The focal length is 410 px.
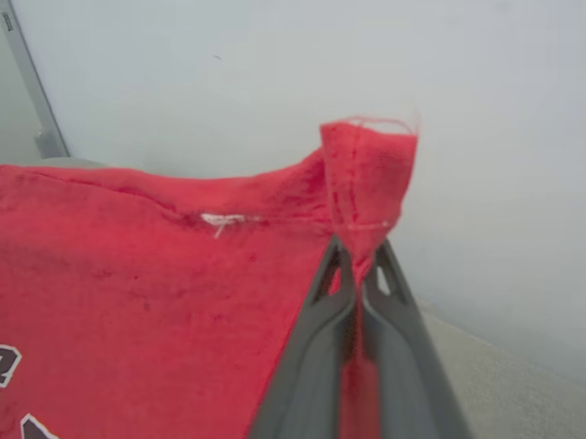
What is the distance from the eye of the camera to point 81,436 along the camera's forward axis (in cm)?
21.1

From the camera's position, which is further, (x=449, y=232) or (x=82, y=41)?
(x=82, y=41)

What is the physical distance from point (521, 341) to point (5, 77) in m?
1.223

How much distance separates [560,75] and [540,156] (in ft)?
0.293

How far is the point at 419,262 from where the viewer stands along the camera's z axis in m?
0.593

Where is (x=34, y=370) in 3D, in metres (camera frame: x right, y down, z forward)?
(-0.131, 0.077, 0.225)

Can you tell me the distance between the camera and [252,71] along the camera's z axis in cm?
62.3

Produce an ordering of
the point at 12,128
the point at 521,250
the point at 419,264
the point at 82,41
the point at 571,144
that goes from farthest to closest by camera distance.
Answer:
the point at 12,128 > the point at 82,41 > the point at 419,264 > the point at 521,250 > the point at 571,144

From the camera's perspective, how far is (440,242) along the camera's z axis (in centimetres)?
55.6

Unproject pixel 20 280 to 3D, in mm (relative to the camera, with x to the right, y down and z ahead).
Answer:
(-133, 30, 219)

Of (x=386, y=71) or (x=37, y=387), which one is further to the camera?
(x=386, y=71)

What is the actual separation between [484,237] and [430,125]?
0.541ft

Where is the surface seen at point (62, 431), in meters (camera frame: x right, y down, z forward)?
(-0.114, 0.106, 0.219)

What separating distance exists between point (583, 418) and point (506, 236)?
0.229 m

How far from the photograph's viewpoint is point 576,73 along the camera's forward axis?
0.371 metres

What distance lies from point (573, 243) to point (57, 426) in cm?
50.9

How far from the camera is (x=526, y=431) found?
317 mm

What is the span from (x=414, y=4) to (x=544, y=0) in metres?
0.136

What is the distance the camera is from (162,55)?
0.729 m

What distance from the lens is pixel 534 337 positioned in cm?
52.9

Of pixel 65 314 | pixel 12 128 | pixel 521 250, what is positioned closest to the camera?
pixel 65 314

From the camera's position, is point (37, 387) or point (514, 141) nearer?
point (37, 387)

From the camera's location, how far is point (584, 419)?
32.6 centimetres
